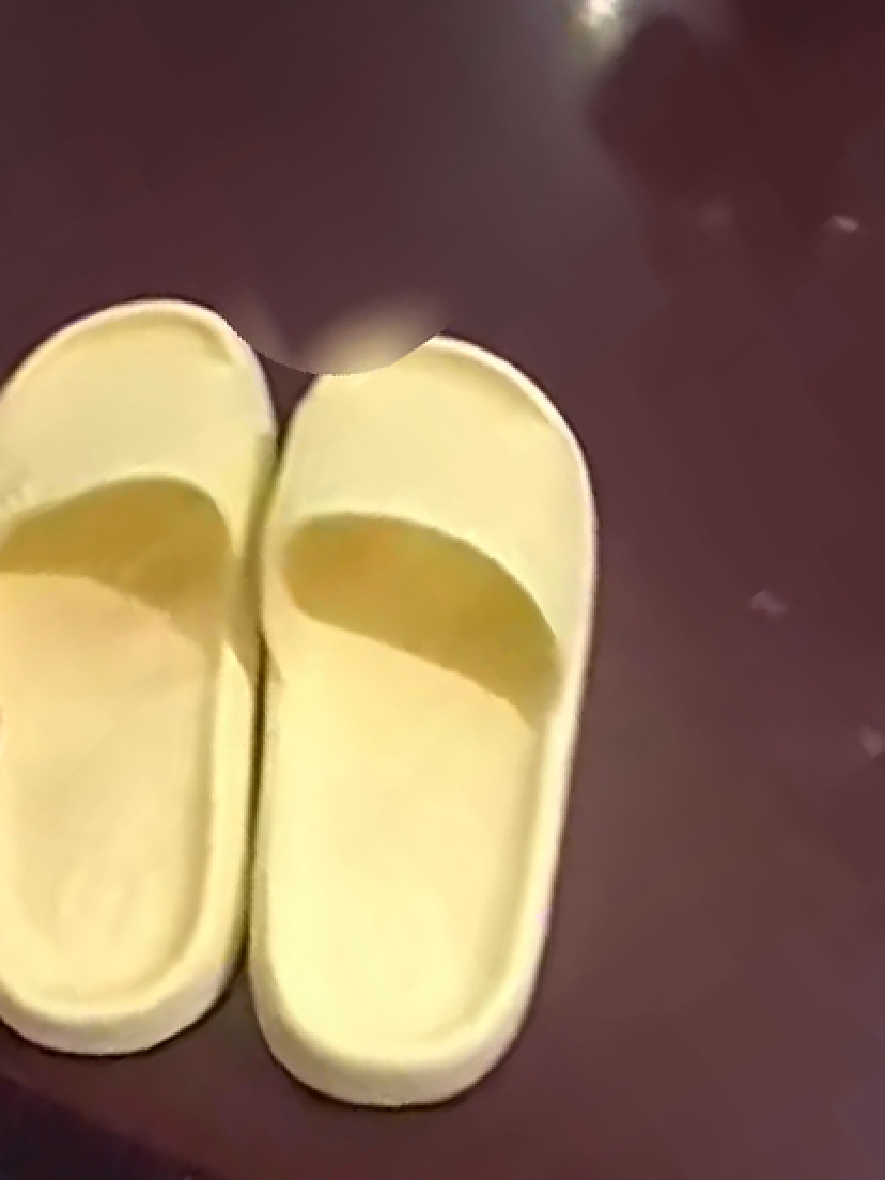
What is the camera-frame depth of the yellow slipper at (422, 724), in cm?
43.0
